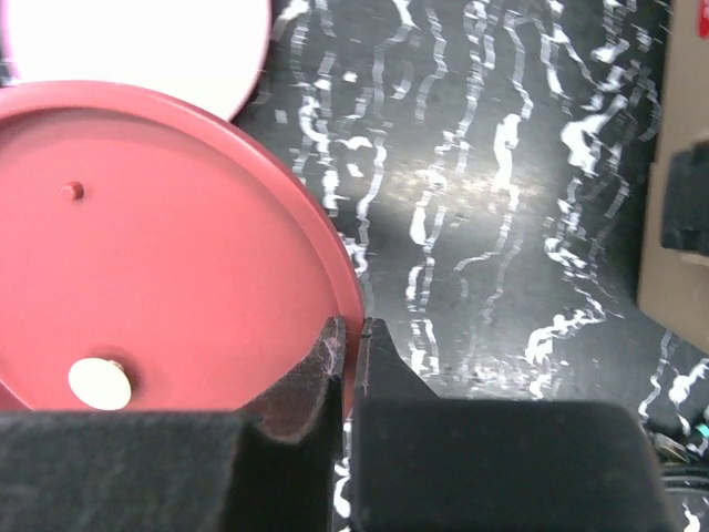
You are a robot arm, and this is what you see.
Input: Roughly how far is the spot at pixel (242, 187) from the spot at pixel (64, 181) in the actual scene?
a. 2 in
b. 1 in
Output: a
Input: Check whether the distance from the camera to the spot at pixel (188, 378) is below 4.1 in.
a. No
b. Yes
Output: a
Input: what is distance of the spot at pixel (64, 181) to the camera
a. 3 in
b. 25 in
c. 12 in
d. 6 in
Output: d
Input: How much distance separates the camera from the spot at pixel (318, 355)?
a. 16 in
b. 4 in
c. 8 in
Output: b
